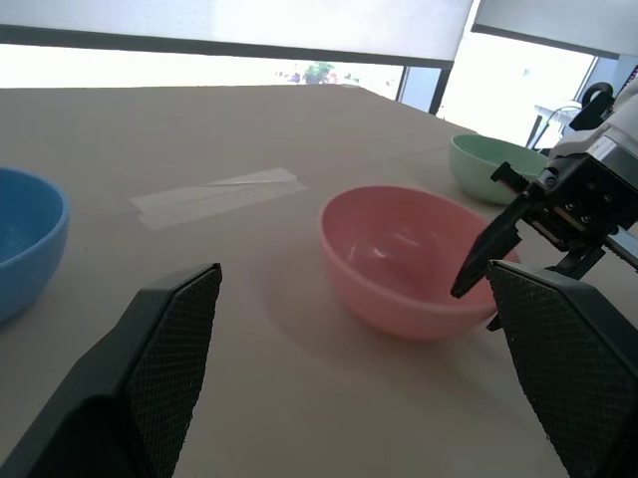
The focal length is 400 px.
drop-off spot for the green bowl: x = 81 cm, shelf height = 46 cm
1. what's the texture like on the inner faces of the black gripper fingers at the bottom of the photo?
a fine grid or mesh texture
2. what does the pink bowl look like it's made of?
smooth, shiny plastic
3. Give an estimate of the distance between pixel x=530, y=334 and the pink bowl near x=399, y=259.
Estimated: 9.6 inches.
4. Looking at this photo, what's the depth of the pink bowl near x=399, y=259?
The pink bowl near x=399, y=259 sits about 12.9 inches away.
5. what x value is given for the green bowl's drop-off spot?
81 cm
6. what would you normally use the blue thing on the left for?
it's a bowl, so it's normally used for holding or serving food.
